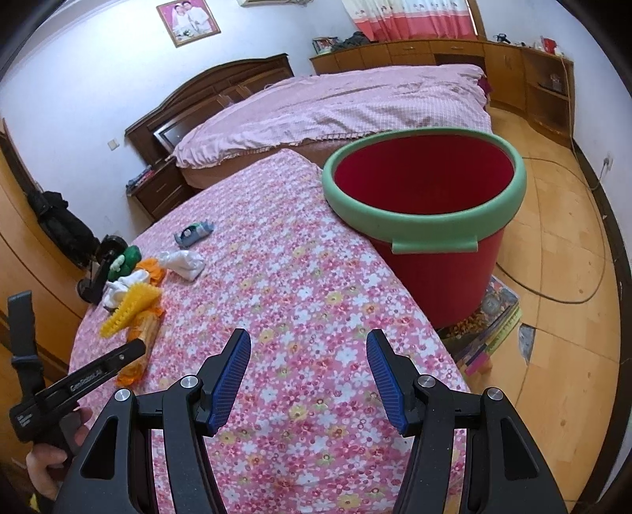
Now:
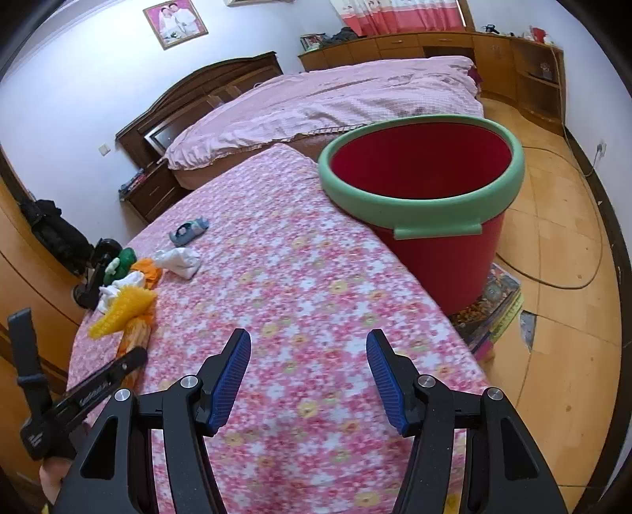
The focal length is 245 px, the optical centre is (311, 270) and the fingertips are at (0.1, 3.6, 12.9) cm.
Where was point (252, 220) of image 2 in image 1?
[256, 226]
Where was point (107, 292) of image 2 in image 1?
[114, 287]
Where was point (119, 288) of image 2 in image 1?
[126, 284]
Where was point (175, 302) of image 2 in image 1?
[178, 303]
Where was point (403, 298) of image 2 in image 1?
[395, 312]
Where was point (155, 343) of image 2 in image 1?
[157, 342]
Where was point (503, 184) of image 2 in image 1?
[502, 202]
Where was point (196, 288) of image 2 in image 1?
[198, 290]
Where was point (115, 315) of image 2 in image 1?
[126, 312]
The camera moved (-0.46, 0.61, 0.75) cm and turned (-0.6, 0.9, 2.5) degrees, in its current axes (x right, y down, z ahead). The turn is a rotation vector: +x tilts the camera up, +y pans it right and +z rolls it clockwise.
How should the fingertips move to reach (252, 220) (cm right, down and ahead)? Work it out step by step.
Match in image 1: (256, 226)
Lens distortion: small
Corrected for the turn = (256, 226) rotated by (0.6, -0.9, -2.5) degrees = (250, 226)
Disparity in y = 226 − 220 = 6 px, too small to triangulate
Depth ≈ 28.7 cm
Right of the camera ≈ -7.1 cm
Down from the camera ≈ -6.1 cm
Offset = (right, down, depth) − fingertips = (-7.1, -6.1, 28.7) − (0.1, 3.6, 12.9) = (-7.2, -9.7, 15.8) cm
Would closing now pinch that exact spot? no
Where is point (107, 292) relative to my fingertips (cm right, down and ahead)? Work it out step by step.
Match in image 1: (114, 287)
Lens distortion: too large to triangulate
Depth ≈ 20.6 cm
Right of the camera ≈ -23.3 cm
Down from the camera ≈ 2.5 cm
Offset = (right, down, depth) − fingertips = (-23.3, 2.5, 20.6) − (0.1, 3.6, 12.9) = (-23.4, -1.1, 7.7) cm
Would closing now pinch that exact spot? no
